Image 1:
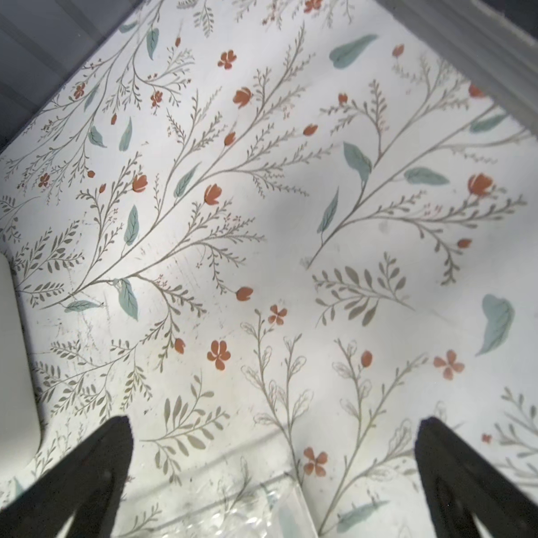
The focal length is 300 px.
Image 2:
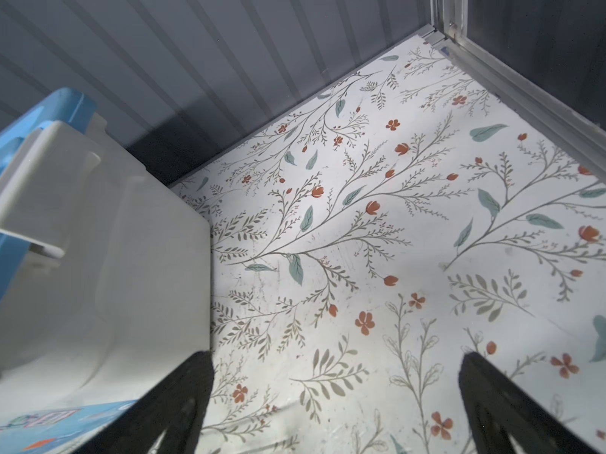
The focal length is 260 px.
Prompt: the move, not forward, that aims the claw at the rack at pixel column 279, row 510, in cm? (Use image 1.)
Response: Translate 0.4cm to the right and 9.6cm down.

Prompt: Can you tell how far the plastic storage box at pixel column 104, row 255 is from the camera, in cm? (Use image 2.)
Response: Around 18.6cm.

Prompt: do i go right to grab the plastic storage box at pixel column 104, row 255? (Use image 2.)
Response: No.

